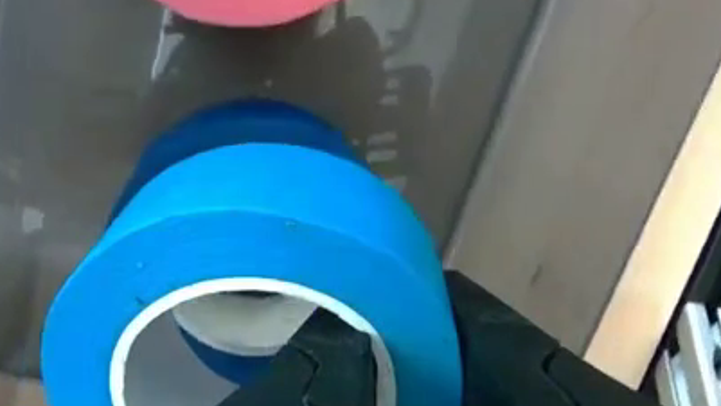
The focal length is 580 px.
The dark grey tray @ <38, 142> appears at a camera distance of 5.4 inches.
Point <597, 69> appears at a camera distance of 6.4 inches.
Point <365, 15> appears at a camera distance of 5.7 inches.
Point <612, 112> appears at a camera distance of 6.6 inches.
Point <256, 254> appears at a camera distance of 3.1 inches.
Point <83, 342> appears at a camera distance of 3.4 inches.
